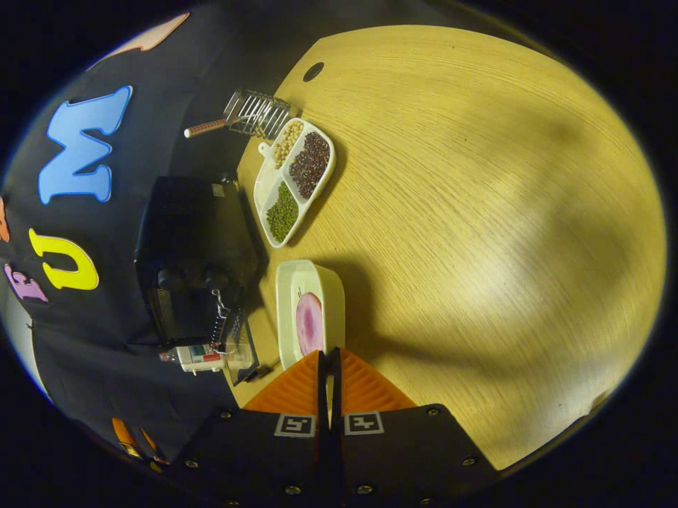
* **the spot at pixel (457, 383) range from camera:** 4.2in
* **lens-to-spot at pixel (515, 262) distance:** 3.5in
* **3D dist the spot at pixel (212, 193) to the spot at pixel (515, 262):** 16.5in
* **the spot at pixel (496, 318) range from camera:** 3.8in
